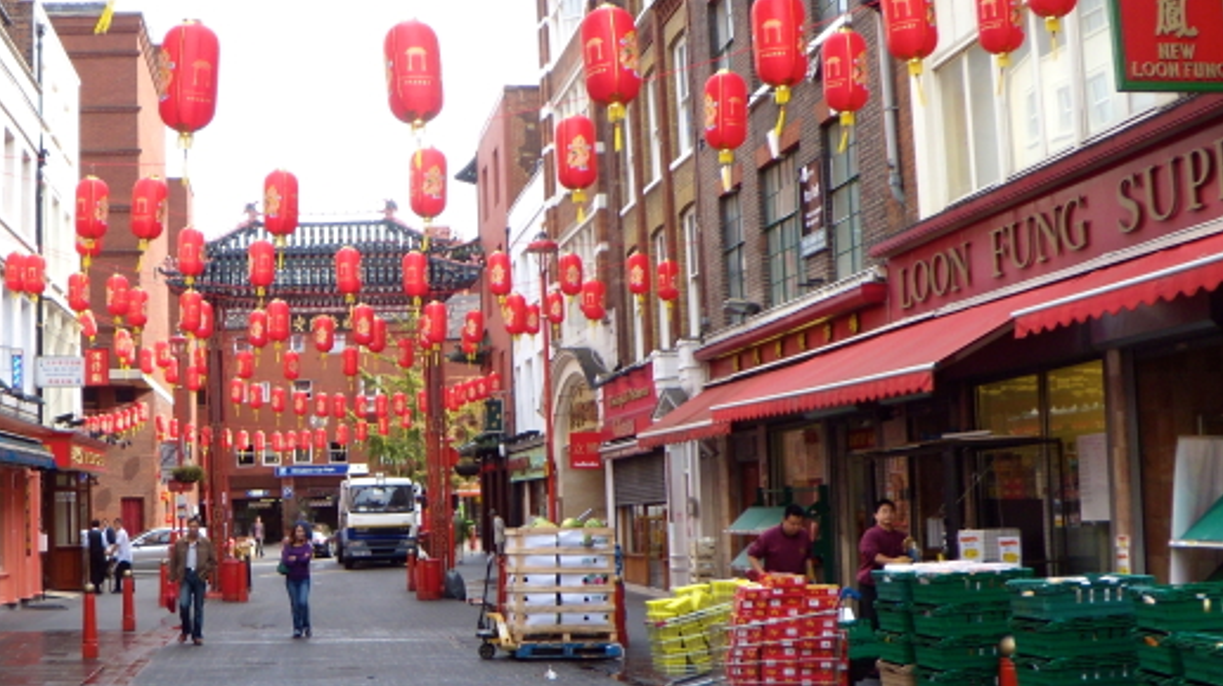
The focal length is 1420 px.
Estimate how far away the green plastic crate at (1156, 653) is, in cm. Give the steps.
Endpoints: (1158, 632), (1159, 675)
True size ≈ 19.9 cm
Size in pixels = √((1159 − 1158)² + (675 − 632)²) = 43 px
Depth = focal length × true size ÷ size in pixels = 1420 × 19.9 ÷ 43 = 657.2 cm
